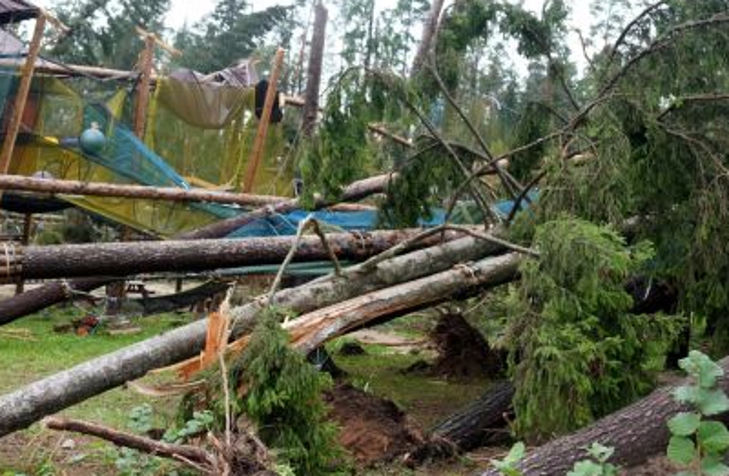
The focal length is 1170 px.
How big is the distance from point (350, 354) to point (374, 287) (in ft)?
15.7

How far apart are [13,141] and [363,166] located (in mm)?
7248

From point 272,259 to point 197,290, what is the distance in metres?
4.90

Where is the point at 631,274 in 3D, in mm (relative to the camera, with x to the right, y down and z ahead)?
(1823, 254, 8136)

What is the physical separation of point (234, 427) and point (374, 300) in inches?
89.9

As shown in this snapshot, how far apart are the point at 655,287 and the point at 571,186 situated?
6.75 feet

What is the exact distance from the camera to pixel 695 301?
8.41 m

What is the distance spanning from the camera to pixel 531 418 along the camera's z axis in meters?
6.94

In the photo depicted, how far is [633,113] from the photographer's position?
8565mm

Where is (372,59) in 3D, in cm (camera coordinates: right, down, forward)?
(6, -139, 921)

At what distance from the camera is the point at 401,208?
10.2 m

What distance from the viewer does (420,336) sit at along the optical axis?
14.9 m

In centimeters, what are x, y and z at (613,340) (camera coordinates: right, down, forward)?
(150, 62, 713)

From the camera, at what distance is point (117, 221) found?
583 inches

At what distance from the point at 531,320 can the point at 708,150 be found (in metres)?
2.06

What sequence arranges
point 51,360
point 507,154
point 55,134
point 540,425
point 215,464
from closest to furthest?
1. point 215,464
2. point 540,425
3. point 507,154
4. point 51,360
5. point 55,134

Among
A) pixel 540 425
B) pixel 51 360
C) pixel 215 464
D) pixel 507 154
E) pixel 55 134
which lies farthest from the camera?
pixel 55 134

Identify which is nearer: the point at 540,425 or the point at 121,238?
the point at 540,425

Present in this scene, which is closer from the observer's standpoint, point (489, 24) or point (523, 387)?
point (523, 387)

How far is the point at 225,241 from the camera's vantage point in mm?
9500

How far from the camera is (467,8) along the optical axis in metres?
9.69

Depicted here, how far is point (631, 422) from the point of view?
5955 millimetres

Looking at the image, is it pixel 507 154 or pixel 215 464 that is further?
pixel 507 154
